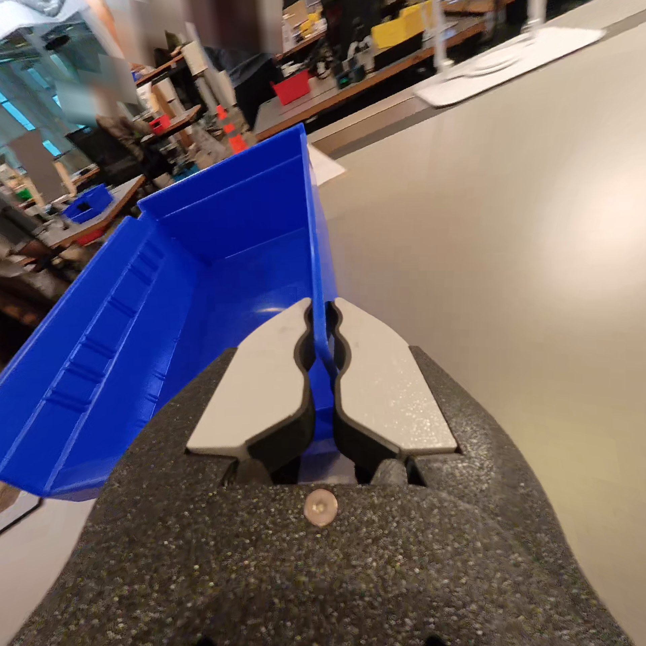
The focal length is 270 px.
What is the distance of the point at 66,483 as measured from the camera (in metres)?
0.161

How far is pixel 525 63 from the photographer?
40.6 cm

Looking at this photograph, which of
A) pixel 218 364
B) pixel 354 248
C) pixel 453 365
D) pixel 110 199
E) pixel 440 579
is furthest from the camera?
pixel 110 199

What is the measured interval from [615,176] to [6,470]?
47.3 cm

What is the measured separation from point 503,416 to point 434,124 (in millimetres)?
427

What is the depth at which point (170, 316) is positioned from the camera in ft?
0.956

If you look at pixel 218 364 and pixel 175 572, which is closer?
pixel 175 572

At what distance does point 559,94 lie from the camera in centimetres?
33.0

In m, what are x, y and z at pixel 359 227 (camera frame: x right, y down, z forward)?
(0.041, -0.109, 0.310)

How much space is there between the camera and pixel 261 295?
0.960 ft

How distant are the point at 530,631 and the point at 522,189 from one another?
0.316 metres

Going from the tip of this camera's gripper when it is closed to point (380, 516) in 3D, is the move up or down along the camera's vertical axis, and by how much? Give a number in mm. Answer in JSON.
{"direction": "down", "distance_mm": 45}

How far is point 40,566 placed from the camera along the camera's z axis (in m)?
0.195

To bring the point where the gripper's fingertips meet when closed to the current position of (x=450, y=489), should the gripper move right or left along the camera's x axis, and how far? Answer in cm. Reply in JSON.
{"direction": "right", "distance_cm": 2.7}

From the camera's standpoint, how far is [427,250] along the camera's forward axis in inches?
9.83

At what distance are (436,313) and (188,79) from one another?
20.453 ft

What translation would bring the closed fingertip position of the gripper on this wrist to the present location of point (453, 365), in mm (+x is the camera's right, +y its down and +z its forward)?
(86, 38, 35)

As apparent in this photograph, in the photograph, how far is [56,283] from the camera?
1604mm

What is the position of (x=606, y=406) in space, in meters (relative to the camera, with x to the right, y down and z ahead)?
(0.145, 0.043, 0.138)

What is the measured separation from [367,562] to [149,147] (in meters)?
4.415

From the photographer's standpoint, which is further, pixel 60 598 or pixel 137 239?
pixel 137 239

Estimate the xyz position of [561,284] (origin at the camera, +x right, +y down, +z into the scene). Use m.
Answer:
(0.163, -0.026, 0.186)

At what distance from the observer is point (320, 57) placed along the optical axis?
1702mm

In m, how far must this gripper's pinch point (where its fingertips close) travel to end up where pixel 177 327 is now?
0.219

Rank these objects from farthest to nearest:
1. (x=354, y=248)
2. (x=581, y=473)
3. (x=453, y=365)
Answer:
(x=354, y=248) > (x=453, y=365) > (x=581, y=473)

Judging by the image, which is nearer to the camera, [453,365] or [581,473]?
[581,473]

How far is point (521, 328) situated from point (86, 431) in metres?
0.303
